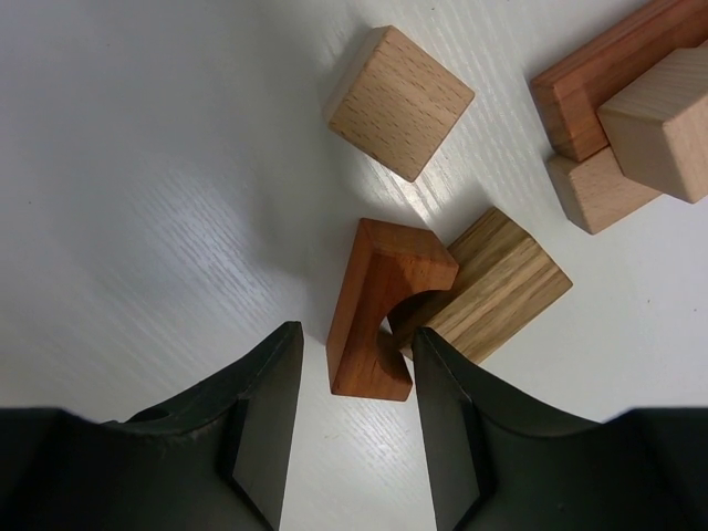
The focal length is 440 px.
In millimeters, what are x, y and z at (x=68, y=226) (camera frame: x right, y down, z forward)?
(-98, -15, 144)

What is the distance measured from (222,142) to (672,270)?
19.5cm

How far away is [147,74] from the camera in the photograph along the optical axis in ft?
0.418

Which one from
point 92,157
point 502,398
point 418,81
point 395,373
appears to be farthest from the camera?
point 395,373

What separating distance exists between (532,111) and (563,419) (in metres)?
0.116

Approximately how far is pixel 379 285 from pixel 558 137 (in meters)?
0.080

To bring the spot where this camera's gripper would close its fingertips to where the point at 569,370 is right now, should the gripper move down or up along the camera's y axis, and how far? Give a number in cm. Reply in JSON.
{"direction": "down", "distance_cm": 2.7}

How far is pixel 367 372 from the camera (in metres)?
0.157

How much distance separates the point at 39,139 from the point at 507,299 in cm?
15.7

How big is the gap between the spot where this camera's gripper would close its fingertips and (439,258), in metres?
0.039

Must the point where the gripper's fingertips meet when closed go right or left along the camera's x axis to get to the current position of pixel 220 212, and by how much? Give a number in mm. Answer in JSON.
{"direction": "left", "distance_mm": 46}

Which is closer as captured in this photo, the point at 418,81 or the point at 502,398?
the point at 502,398

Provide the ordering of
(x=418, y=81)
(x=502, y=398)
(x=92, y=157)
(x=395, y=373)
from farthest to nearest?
1. (x=395, y=373)
2. (x=92, y=157)
3. (x=418, y=81)
4. (x=502, y=398)

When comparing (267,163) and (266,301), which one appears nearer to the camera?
(267,163)

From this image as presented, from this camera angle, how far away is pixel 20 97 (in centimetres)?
12.5

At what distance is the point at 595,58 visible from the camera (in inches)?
5.17

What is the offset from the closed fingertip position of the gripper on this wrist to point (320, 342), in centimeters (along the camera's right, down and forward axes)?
(-1.5, 0.8, 3.3)

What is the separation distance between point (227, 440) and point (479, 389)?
49mm

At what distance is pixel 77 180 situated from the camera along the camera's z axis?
0.138 metres

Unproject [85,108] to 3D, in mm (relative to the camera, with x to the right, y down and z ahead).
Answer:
(-83, -49, 129)

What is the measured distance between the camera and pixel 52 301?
6.12 inches

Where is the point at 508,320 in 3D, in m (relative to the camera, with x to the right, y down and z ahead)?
(0.052, 0.017, 0.154)

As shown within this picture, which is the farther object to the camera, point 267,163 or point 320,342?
point 320,342

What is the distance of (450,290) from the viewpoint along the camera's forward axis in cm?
14.9

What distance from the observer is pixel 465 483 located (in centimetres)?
7.0

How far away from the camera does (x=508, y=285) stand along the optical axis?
0.146 meters
